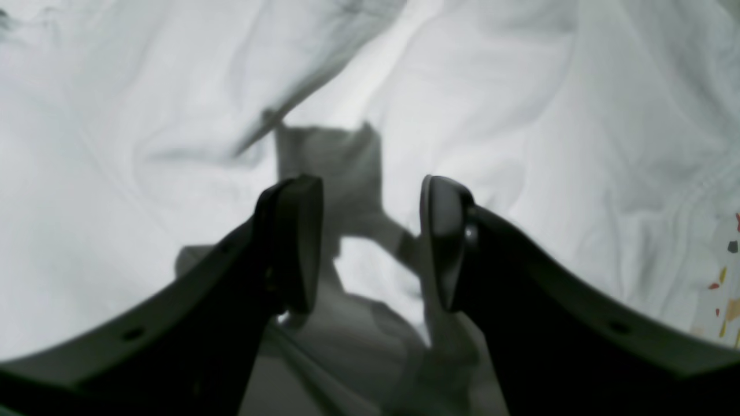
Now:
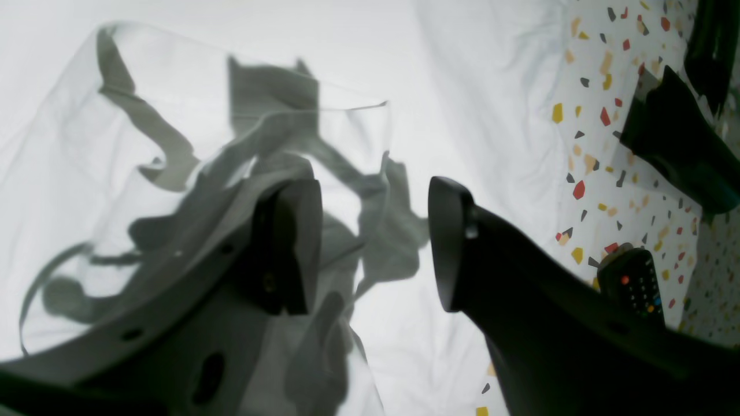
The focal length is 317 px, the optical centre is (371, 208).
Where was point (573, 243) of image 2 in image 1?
out of view
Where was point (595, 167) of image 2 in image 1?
out of view
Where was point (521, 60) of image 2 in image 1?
out of view
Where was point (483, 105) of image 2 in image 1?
out of view
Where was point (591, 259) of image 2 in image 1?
out of view
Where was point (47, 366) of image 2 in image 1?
on the gripper
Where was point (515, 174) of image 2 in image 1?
out of view
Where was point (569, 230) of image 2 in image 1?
out of view
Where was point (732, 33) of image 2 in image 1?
out of view
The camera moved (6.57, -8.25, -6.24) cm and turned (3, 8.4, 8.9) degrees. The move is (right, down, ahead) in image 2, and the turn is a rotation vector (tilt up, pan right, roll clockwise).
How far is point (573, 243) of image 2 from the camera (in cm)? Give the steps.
Same point in image 1: out of view, so can't triangulate
Estimated depth ~ 24.7 cm
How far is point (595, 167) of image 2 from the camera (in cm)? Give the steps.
Same point in image 1: out of view, so can't triangulate
Estimated depth ~ 24.6 cm
